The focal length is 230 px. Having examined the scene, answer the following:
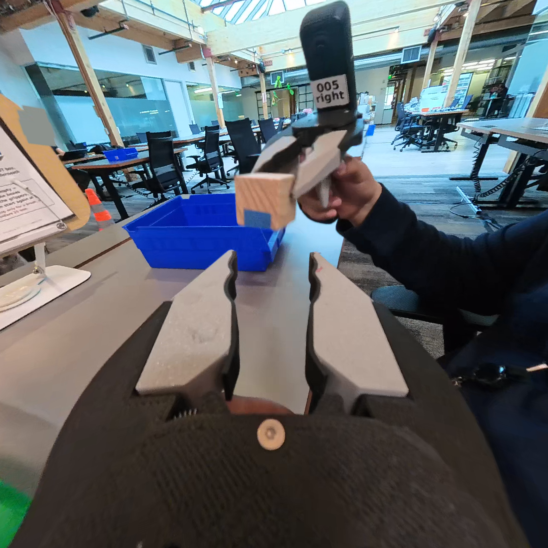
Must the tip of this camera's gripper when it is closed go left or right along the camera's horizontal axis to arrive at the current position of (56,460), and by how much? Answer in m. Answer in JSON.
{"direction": "left", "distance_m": 0.046}

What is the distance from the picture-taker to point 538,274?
287 mm

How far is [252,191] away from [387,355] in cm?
14.4

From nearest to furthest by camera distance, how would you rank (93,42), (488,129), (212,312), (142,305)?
(212,312), (142,305), (488,129), (93,42)

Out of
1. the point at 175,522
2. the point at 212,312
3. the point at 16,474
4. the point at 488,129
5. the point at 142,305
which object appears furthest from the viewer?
the point at 488,129

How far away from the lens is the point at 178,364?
2.69 inches

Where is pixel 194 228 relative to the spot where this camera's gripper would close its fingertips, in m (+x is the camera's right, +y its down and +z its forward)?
(-0.143, -0.067, 0.261)

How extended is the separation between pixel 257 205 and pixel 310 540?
0.171 m

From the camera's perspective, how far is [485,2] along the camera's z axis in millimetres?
4736

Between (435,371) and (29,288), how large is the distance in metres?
0.675

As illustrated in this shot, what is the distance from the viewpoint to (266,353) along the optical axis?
297 millimetres

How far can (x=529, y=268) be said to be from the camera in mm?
303

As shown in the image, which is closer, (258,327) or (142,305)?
(258,327)

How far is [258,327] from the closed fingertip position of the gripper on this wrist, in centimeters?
20.7

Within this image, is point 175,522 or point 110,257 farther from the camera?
point 110,257

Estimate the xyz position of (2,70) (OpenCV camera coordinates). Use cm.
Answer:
(-512.4, -385.6, 434.7)

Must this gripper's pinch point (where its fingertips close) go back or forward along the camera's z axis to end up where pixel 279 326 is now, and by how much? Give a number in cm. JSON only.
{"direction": "forward", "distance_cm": 18.1}

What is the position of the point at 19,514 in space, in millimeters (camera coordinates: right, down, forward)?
(-170, 161, 154)

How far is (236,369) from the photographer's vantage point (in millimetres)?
78

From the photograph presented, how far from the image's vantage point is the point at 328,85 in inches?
9.57

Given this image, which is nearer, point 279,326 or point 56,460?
point 56,460

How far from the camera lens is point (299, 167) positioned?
187 mm

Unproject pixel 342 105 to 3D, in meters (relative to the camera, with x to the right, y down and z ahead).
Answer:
(0.076, -0.188, 0.256)

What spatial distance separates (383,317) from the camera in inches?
3.37

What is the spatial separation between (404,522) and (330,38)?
1.007 feet

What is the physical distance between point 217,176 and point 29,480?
16.241ft
